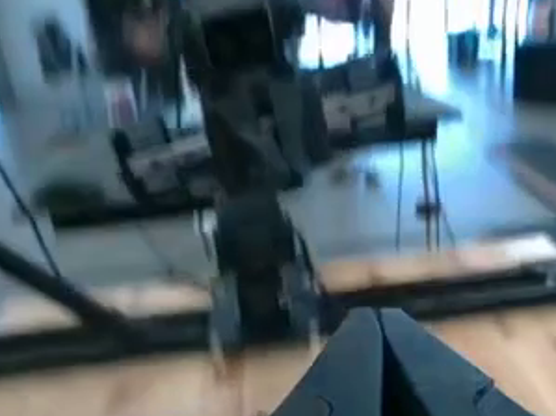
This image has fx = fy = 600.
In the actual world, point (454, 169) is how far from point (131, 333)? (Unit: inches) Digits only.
126.0

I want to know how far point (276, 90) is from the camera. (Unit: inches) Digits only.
14.3

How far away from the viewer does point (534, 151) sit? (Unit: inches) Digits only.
148.0

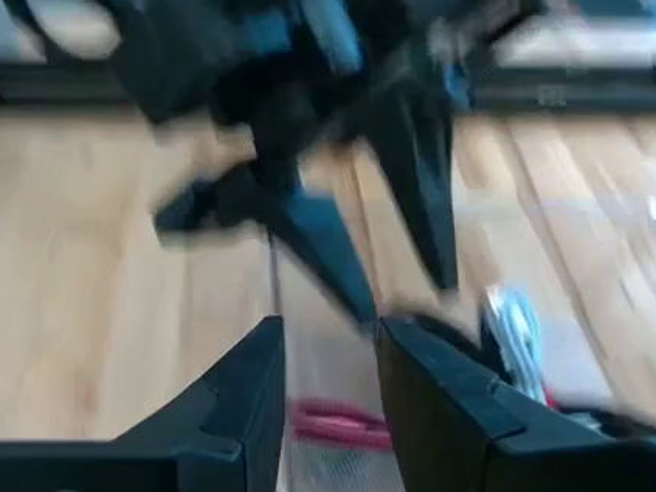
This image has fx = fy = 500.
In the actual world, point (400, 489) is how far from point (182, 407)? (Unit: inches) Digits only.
9.6

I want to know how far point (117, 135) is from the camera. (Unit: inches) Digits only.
16.8

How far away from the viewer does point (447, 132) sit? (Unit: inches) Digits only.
7.9

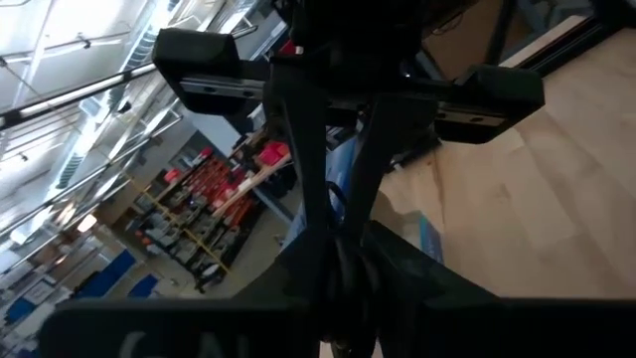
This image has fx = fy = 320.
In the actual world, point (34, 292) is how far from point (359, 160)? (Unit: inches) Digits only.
208.6

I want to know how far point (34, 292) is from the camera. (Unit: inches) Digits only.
153.0

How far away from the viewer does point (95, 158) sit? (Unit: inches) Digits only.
184.4

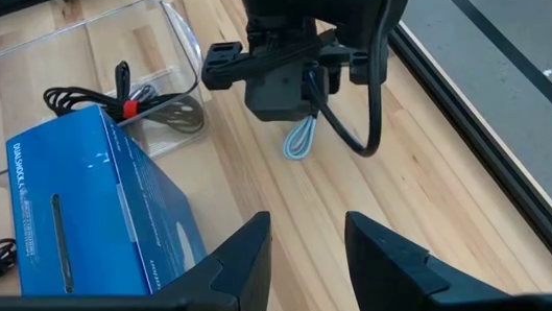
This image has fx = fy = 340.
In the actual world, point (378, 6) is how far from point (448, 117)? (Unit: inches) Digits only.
9.6

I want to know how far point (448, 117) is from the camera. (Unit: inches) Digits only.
16.1

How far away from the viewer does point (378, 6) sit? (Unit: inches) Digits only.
8.6

